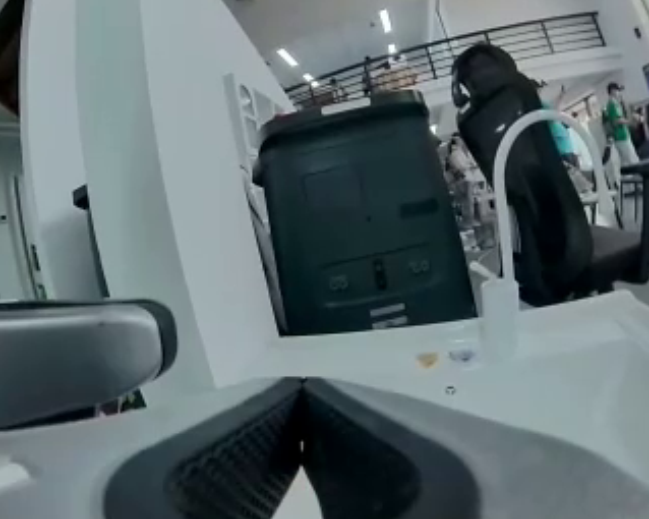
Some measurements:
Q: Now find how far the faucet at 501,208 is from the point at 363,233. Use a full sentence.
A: distance from the point at 363,233 to the faucet at 501,208 is roughly 17.4 inches
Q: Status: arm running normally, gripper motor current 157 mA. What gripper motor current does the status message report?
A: The status message reports a gripper motor current of 157 mA.
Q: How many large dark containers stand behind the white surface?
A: There is one large dark container.
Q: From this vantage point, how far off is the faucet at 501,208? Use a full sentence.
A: From the viewpoint of this photo, the faucet at 501,208 is 15.8 inches away.
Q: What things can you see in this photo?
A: I can see a large dark bin-like container, a white curved faucet, a black office chair, a white surface, gripper fingers, a railing and some people in the background.
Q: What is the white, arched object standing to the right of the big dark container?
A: It looks like a faucet with a curved spout.
